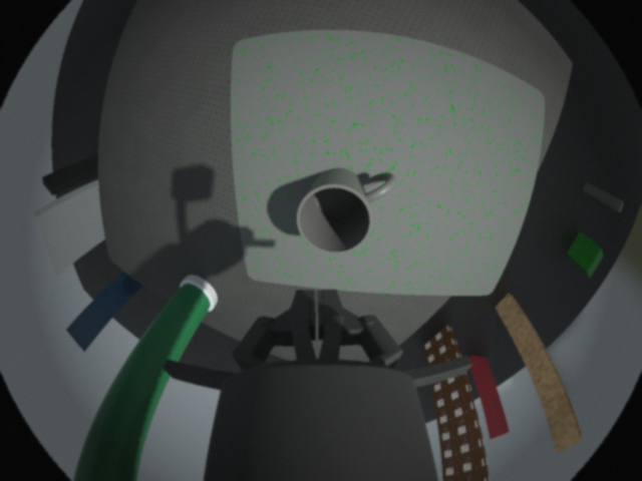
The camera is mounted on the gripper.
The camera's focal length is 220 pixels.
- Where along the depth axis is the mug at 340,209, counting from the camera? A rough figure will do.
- 29 centimeters.
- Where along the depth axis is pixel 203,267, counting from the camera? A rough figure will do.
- 38 centimeters.
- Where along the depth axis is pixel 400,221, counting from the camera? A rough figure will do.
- 29 centimeters.
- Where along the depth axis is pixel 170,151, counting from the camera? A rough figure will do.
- 27 centimeters.
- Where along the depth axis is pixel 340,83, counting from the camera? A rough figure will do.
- 21 centimeters.
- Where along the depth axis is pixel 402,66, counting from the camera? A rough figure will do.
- 19 centimeters.
